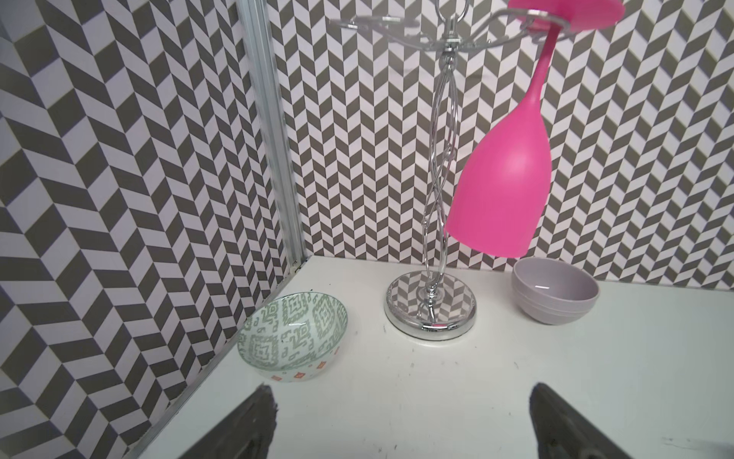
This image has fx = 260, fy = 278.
Operator: Estimate the camera's range to the surface at column 120, row 298. (in cm)
Robot: Approx. 27.4 cm.
Operator: Is the surface at column 535, row 279 nearer to the camera than the surface at column 227, row 370, or the other way round?
Robot: The surface at column 227, row 370.
Operator: Between the surface at column 370, row 331 and the surface at column 192, row 380, what's the distance (cm)?
Robot: Approx. 26.3 cm.
Operator: which one is more distant the surface at column 192, row 380 or the surface at column 614, row 392
Robot: The surface at column 192, row 380.
Operator: How far does the camera sit from the surface at column 241, row 39 (cm)?
Robot: Approx. 42.3 cm.
